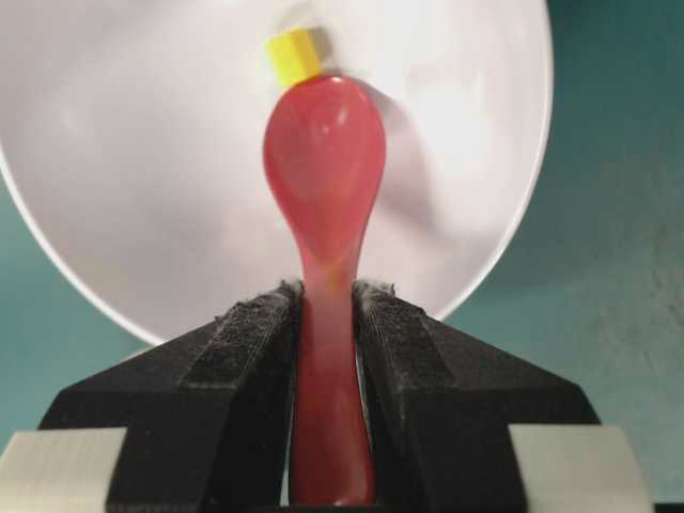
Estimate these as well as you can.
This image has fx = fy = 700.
1. From where this photo was taken, how far away is the spoon at (324,151)?
18.5 cm
2. Can you tell me whether the spot at pixel (490,398) or the bowl at (128,193) is closer to the camera?
the spot at pixel (490,398)
3. Check the photo: how much farther is the yellow hexagonal prism block at (294,57) than the spot at pixel (491,251)?
3.1 cm
4. I want to know how far the spot at pixel (586,115) is from the camera.
21.8 cm
5. dist the bowl at (128,193) to the spoon at (324,151)?
6.7 cm
